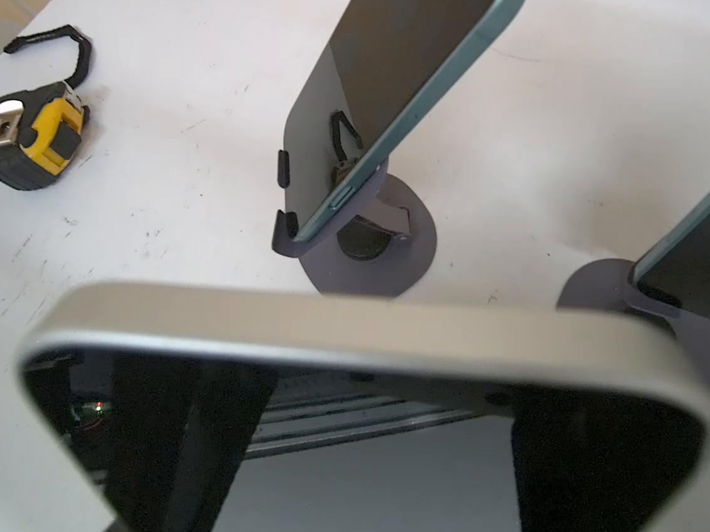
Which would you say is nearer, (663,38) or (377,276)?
(377,276)

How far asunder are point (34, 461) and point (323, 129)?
232 millimetres

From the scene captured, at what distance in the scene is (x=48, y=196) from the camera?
0.297 meters

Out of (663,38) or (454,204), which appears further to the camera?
(663,38)

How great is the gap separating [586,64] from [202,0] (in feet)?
1.008

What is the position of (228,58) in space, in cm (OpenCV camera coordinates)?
(-9.8, -15.3, 32.3)

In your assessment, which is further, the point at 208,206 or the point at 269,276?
the point at 208,206

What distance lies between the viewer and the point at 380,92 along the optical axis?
0.140 m

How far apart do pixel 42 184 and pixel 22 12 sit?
253 mm

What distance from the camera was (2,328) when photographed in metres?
0.266

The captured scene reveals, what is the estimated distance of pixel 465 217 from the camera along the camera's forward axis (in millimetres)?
257

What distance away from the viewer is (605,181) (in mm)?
255

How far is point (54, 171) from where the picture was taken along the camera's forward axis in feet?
0.950

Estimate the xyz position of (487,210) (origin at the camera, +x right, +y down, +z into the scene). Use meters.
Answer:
(0.082, -0.032, 0.257)

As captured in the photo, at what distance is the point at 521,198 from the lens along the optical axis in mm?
257

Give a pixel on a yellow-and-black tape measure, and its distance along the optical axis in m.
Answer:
[31, 139], 0.272 m

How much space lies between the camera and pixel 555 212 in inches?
9.93

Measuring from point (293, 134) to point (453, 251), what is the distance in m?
0.112

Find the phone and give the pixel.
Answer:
(363, 333)
